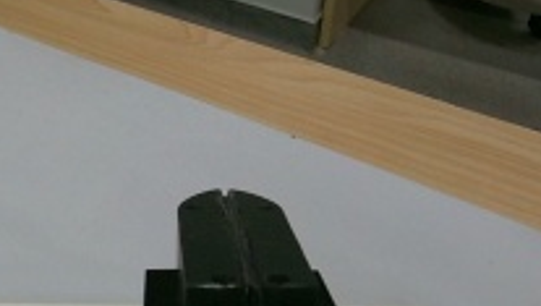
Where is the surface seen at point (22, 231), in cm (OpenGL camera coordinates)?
(-10.8, -3.4, -23.2)

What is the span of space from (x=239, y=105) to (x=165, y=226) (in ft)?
0.396

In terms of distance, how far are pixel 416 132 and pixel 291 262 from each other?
10.47 inches

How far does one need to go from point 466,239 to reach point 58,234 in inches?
6.82

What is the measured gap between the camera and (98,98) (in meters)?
0.306

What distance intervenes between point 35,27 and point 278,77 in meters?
0.181

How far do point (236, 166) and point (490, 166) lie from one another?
13.8 centimetres

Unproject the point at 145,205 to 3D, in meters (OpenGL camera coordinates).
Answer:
(-0.057, -0.023, -0.250)

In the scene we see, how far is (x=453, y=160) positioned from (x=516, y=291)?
3.96 inches

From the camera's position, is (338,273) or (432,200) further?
(432,200)

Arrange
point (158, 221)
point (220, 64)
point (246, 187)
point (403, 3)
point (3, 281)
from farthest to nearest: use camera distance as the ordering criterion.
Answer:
point (403, 3) → point (220, 64) → point (246, 187) → point (158, 221) → point (3, 281)

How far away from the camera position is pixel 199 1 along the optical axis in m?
1.488

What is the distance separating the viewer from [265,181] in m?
0.268

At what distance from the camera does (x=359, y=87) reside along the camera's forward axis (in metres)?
0.366

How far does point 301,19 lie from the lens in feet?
4.778

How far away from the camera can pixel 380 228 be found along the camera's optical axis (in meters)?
0.252

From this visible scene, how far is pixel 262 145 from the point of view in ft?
0.939

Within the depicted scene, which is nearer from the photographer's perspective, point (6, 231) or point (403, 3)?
point (6, 231)

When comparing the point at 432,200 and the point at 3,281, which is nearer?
the point at 3,281

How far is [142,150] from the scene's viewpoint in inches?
10.91

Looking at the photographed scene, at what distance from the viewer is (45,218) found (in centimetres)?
23.9

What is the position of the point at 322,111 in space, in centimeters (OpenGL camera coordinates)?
(2.9, 2.4, -34.7)

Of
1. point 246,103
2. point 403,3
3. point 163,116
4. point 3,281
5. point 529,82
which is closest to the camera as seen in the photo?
point 3,281
